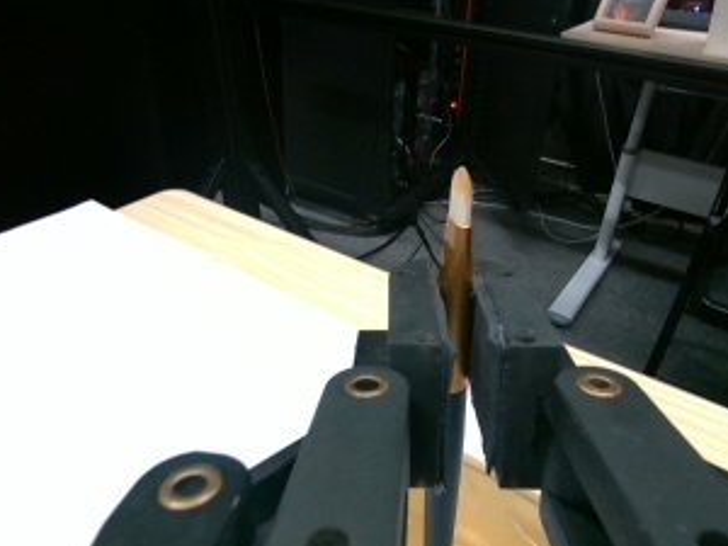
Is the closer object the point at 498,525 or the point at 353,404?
the point at 353,404

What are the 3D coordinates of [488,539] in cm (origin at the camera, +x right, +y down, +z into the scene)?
(5.1, 10.9, 21.2)

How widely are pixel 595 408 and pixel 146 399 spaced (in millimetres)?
356

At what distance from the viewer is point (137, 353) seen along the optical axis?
40.4 cm

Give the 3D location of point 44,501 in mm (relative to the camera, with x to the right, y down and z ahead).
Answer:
(-176, 127, 306)

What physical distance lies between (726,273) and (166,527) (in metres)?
1.016

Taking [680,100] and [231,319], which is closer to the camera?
[231,319]

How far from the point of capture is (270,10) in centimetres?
124.4

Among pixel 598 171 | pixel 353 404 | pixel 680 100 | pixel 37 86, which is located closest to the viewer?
pixel 353 404

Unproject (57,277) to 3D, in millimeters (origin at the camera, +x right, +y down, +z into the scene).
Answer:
(-269, 4, 484)

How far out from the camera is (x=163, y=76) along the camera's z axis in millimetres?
1518

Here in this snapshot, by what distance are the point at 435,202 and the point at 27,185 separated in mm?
1221

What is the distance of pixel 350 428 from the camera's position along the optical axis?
6.2 cm

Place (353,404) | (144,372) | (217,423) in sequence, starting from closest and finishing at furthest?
(353,404) < (217,423) < (144,372)

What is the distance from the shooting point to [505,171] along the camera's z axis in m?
1.858

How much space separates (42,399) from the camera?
1.206 feet

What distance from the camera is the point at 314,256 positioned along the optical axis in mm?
544

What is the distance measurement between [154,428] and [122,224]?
0.286 metres

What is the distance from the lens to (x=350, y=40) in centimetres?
141.2

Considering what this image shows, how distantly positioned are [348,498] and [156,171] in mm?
1698

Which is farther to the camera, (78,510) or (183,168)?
(183,168)

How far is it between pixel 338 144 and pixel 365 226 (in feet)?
0.893

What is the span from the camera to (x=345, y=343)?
40.8cm
